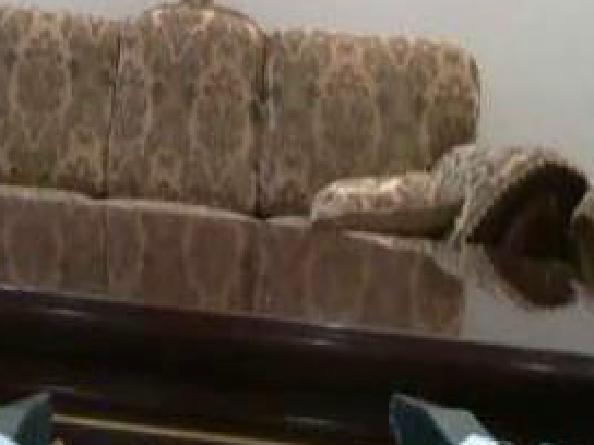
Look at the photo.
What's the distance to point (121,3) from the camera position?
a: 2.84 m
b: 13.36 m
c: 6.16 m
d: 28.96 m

a: 2.84 m

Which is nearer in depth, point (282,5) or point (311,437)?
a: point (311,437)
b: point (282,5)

a: point (311,437)

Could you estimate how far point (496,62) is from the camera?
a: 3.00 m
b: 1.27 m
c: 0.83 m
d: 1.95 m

a: 3.00 m

